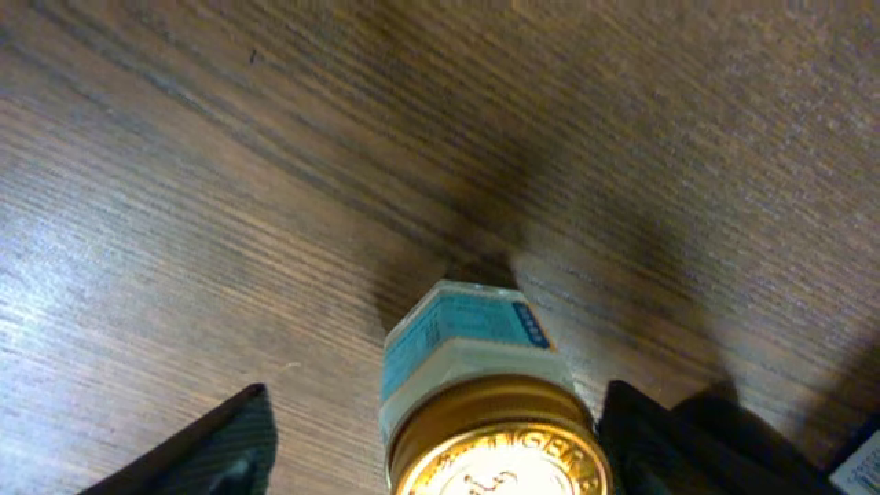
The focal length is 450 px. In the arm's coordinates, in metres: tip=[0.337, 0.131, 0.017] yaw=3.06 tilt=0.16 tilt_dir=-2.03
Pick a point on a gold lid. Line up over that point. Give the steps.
Gold lid: pixel (497, 439)
Going straight down, the gripper lands at: (432, 337)
Gap right in the image ~ 0.008 m
Gap up in the image ~ 0.013 m (measured in the arm's xy plane; from this camera angle, the point appears below the landing spot)
Image right, in the arm's axes = (cos(yaw), sin(yaw)) = (cos(3.06), sin(3.06)) = (-0.997, 0.082)
Image up, in the arm's axes = (-sin(yaw), cos(yaw)) = (-0.082, -0.997)
Move = gap right * image right + gap up * image up = 0.008 * (-0.997, 0.082) + 0.013 * (-0.082, -0.997) = (-0.009, -0.012) m
New position = tip + move = (0.337, 0.131) + (-0.009, -0.012) = (0.328, 0.119) m
Distance to move = sqrt((-0.009)**2 + (-0.012)**2) = 0.015 m
Lined up before moving (within 0.02 m)? 0.015 < 0.02, so yes
